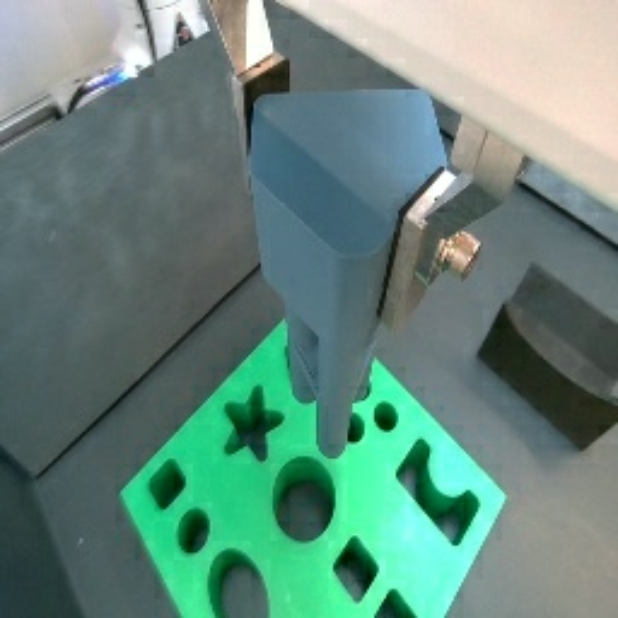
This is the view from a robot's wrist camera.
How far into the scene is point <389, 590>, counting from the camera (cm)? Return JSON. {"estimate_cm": 28.6}
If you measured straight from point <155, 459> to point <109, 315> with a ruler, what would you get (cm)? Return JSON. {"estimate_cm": 17.8}
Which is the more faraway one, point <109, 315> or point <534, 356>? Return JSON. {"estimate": "point <109, 315>"}
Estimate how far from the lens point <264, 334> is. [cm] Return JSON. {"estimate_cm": 45.0}
